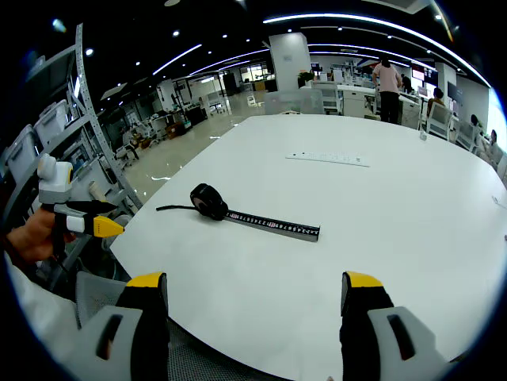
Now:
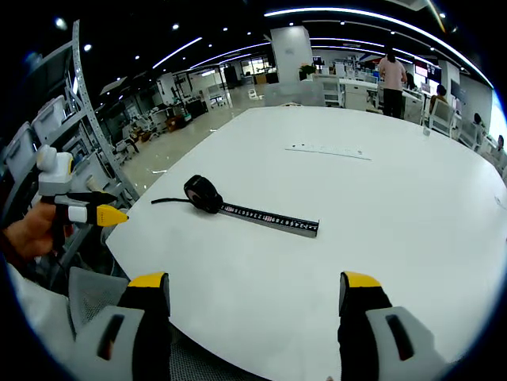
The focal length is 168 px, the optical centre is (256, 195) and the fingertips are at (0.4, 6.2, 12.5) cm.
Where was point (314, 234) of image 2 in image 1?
[315, 238]
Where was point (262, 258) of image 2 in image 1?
[266, 261]
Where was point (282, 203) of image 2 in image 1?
[284, 210]
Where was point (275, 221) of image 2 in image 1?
[278, 227]
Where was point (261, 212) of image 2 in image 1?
[265, 218]
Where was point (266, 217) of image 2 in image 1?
[270, 224]
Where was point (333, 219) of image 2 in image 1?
[333, 224]
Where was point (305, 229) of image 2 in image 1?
[307, 234]
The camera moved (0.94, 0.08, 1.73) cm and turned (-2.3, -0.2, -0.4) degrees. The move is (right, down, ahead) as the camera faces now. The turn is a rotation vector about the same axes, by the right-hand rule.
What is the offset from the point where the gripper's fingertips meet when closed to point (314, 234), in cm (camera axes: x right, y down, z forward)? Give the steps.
Match in image 1: (315, 238)
Lens distortion: small
Corrected for the turn = (315, 238) rotated by (2.3, 0.2, 0.4) degrees = (315, 231)
Parallax in y = 231 − 234 = -3 px, too small to triangulate
Estimated depth ≈ 29.1 cm
Right of the camera ≈ 10.5 cm
Down from the camera ≈ 7.1 cm
From the fingertips = (right, down, depth) − fingertips = (10.5, 7.1, 29.1) − (0.4, 6.2, 12.5) = (10.1, 0.9, 16.6) cm
Would the fingertips close on that exact spot? no
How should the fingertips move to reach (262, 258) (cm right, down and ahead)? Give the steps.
Match in image 1: (266, 261)
Lens distortion: small
Corrected for the turn = (266, 261) rotated by (2.3, 0.2, 0.4) degrees = (266, 253)
Parallax in y = 253 − 258 = -5 px, too small to triangulate
Estimated depth ≈ 28.5 cm
Right of the camera ≈ 1.0 cm
Down from the camera ≈ 11.2 cm
From the fingertips = (right, down, depth) − fingertips = (1.0, 11.2, 28.5) − (0.4, 6.2, 12.5) = (0.6, 5.0, 16.0) cm
Would the fingertips close on that exact spot? no
